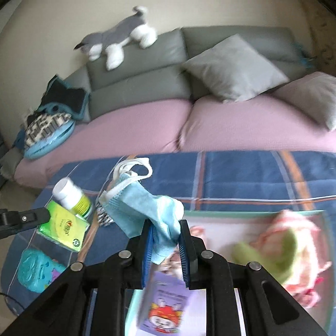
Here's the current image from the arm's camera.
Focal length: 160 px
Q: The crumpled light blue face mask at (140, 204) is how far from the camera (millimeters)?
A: 110 mm.
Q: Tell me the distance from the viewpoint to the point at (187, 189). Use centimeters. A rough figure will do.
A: 31 cm.
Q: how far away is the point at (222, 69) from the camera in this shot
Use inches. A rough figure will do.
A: 23 in.
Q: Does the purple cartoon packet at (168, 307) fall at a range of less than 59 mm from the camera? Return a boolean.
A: False
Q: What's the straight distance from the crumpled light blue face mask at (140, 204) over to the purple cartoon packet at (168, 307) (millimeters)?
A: 150 mm.
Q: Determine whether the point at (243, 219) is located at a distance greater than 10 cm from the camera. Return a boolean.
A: True
